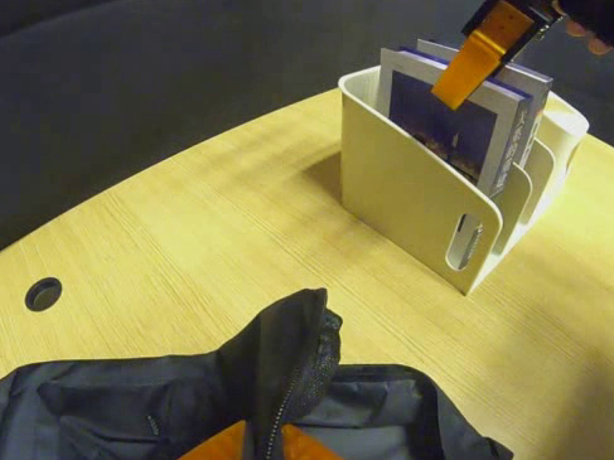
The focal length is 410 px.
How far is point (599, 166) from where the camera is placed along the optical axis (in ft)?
2.212

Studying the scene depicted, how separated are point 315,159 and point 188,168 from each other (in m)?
0.208

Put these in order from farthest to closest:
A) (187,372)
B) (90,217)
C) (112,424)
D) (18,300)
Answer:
(90,217) → (18,300) → (187,372) → (112,424)

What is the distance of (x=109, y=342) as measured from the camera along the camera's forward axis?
0.399 m

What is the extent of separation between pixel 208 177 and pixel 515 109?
45.4 centimetres

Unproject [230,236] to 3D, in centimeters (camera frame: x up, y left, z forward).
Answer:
(-0.9, 10.0, 52.1)

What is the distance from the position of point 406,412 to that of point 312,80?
0.693 m

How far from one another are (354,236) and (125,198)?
0.355 meters

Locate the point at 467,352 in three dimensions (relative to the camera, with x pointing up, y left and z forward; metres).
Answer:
(-0.144, -0.177, 0.396)

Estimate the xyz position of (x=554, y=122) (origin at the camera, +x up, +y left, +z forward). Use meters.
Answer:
(0.181, -0.352, 0.480)

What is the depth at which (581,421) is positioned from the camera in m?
0.322

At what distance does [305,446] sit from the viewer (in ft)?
0.380

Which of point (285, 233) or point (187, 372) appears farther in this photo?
point (285, 233)

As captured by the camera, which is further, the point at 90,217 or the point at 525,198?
the point at 90,217

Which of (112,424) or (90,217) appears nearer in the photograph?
(112,424)

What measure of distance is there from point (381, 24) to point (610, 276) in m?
0.672

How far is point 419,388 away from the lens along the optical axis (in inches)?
12.71

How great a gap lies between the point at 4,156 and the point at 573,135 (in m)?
0.776

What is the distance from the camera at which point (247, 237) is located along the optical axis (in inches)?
20.42

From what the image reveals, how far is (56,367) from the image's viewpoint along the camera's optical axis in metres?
0.316

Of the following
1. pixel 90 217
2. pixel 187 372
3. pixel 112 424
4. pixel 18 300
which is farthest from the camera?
pixel 90 217

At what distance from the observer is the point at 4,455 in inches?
8.58

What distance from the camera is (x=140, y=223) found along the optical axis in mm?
540
